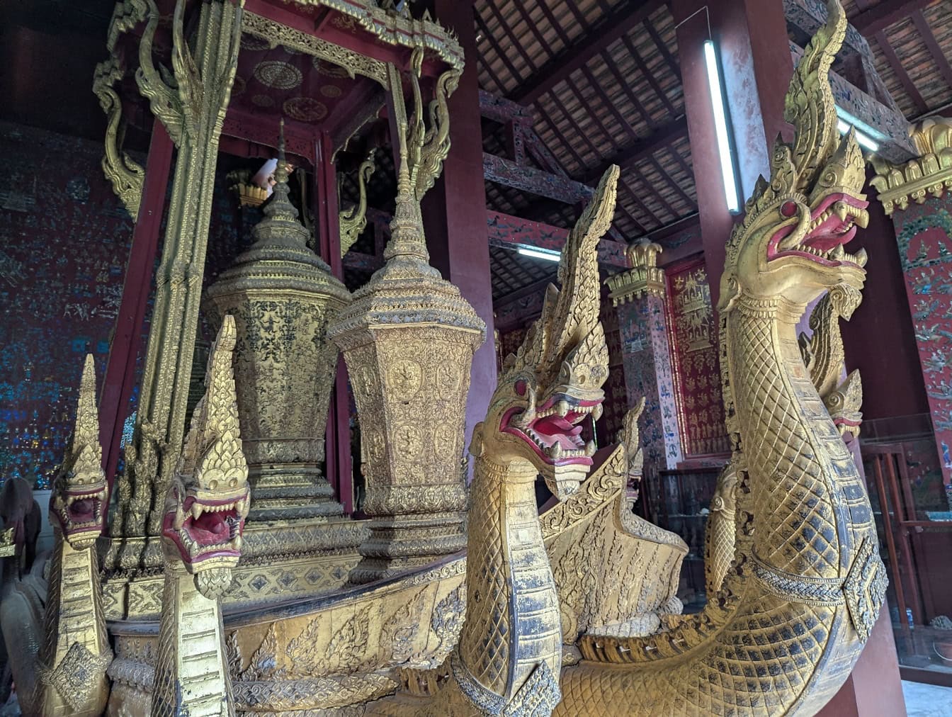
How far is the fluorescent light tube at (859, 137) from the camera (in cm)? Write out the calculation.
Edge pixels: (837, 123), (878, 150)
True size ≈ 33.3 cm
Apparent size = √((878 - 837)² + (150 - 123)²) = 49 px
Focal length ≈ 620 px
Distance from the camera = focal length × true size / apparent size = 620 × 33.3 / 49 = 421.3 cm
